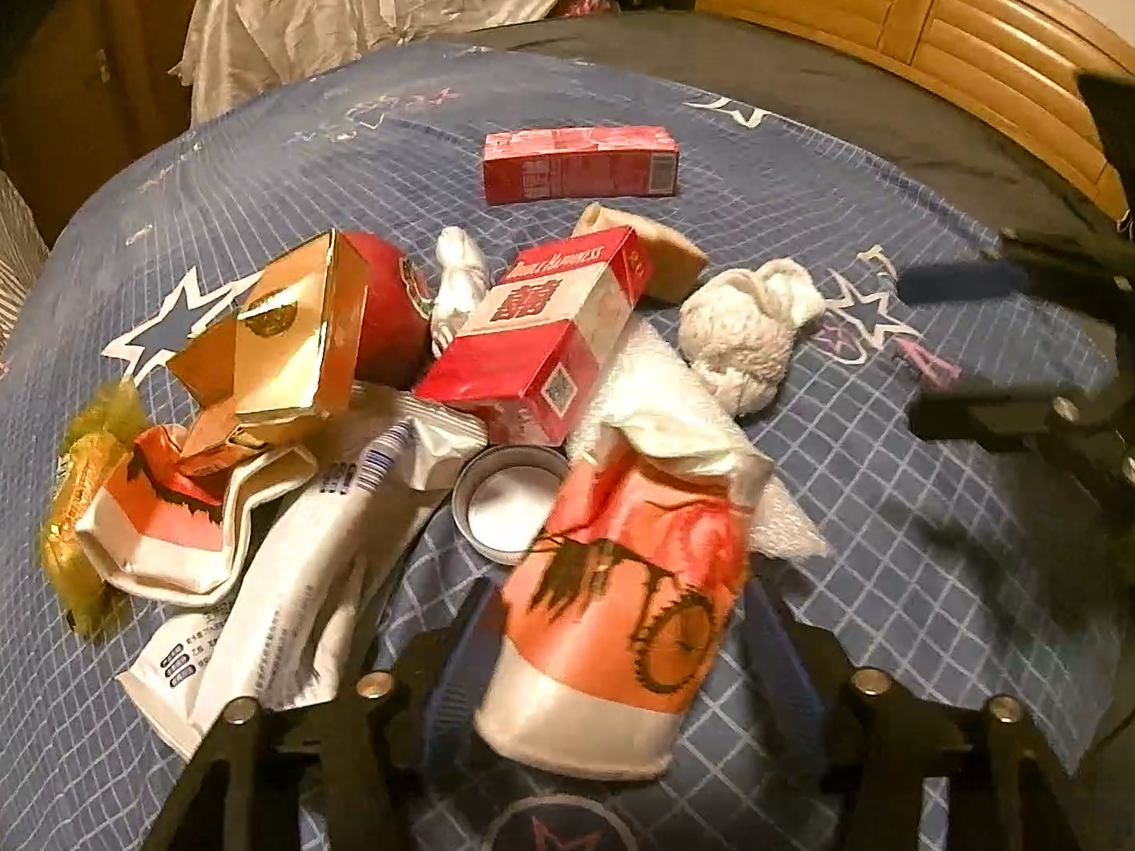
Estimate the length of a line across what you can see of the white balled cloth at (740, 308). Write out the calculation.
True size ≈ 4.3 cm
Edges: (714, 275), (788, 368)
Size in the image = √((788 − 714)² + (368 − 275)²) = 119 px
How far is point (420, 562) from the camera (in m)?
0.137
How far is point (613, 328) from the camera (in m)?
0.151
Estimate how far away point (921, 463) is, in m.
0.173
